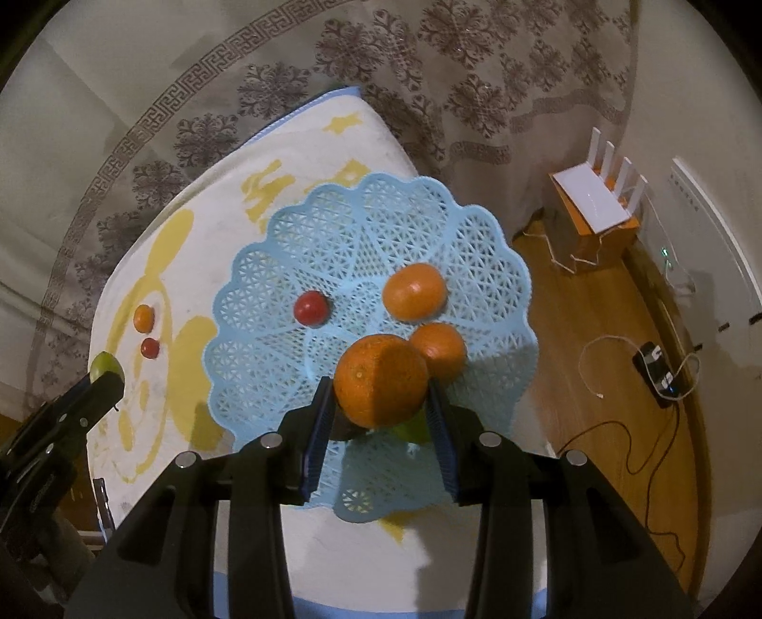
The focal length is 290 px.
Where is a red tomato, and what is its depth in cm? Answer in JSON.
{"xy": [311, 307], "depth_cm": 20.9}
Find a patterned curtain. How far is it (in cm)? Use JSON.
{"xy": [429, 72], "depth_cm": 33.9}
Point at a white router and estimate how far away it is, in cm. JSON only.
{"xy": [600, 200], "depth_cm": 57.6}
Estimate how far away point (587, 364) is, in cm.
70.3
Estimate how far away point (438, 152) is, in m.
0.47
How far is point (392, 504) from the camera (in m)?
0.12
